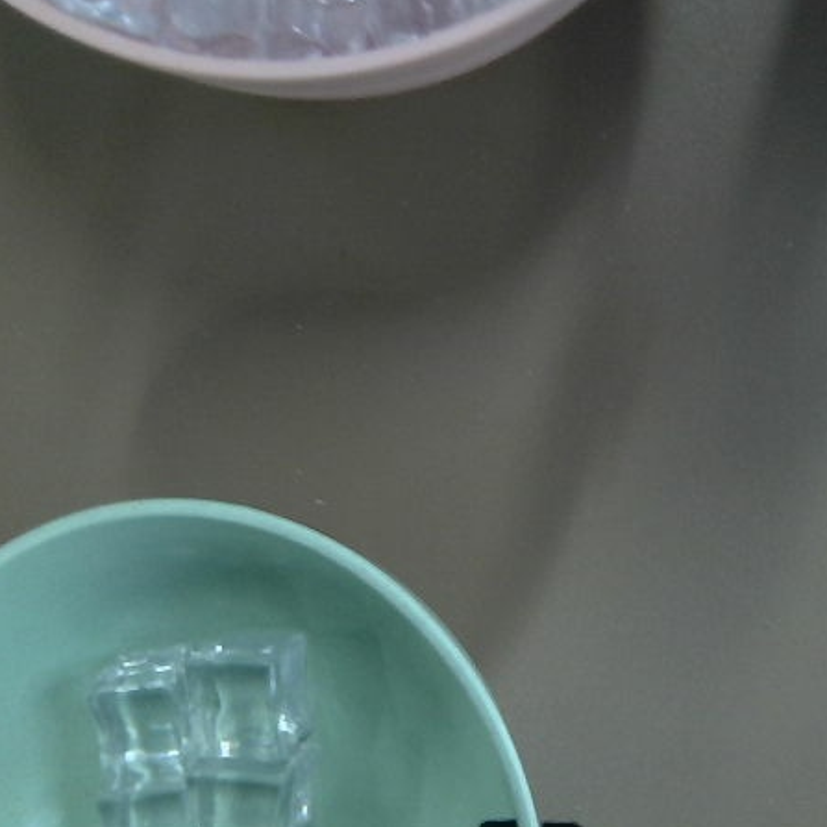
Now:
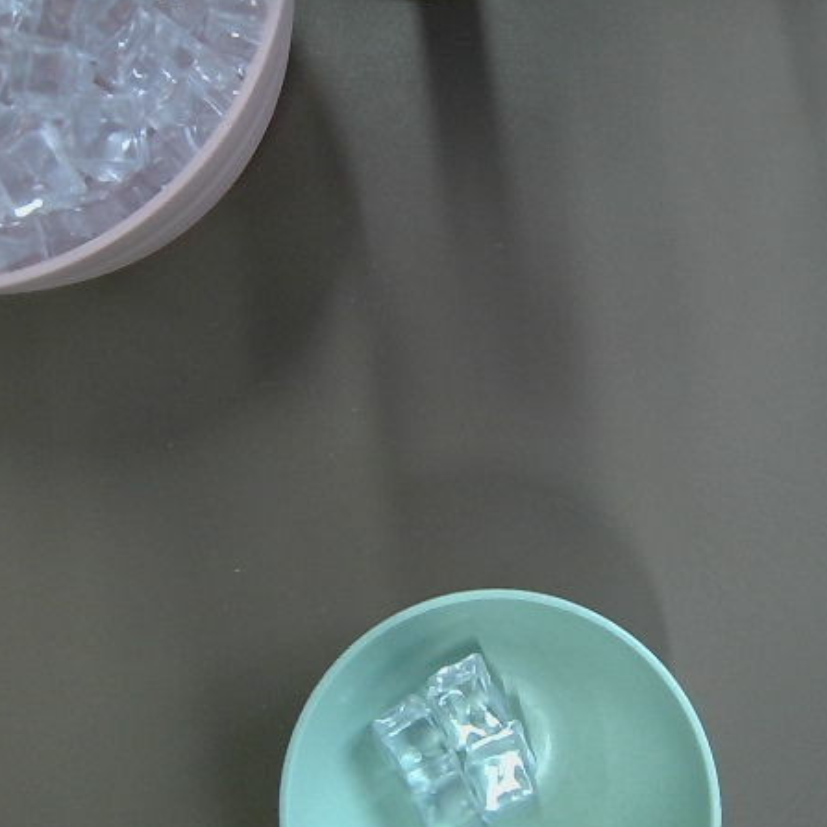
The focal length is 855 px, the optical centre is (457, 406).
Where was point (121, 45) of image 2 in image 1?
out of view
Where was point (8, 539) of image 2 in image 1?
[76, 357]
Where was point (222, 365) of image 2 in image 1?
[396, 256]
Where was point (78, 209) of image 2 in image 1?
[320, 2]
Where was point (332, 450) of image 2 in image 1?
[484, 409]
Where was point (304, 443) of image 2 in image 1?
[455, 387]
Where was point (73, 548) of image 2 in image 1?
[145, 398]
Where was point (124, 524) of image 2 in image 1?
[213, 395]
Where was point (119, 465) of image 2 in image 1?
[232, 324]
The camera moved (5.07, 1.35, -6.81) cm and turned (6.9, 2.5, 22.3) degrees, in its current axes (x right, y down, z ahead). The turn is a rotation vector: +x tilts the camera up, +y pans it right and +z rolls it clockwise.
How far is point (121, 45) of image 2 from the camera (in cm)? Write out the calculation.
Match in image 1: out of view, so can't triangulate
Depth ≈ 28.0 cm
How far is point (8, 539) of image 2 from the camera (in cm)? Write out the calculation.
Match in image 1: (76, 357)
Lens distortion: small
Corrected for the turn = (76, 357) rotated by (-6.9, -2.5, -22.3) degrees = (57, 618)
Shift in y = 618 − 539 = 79 px
Pixels from centre = 618 − 406 = 212 px
Depth = (focal length × move down − pixels from centre × move ahead) ÷ shift = (855 × 1.35 − 212 × (-6.81)) ÷ 79 = (1154.25 − (-1443.72)) ÷ 79 = 2597.97 ÷ 79 = 32.9 cm
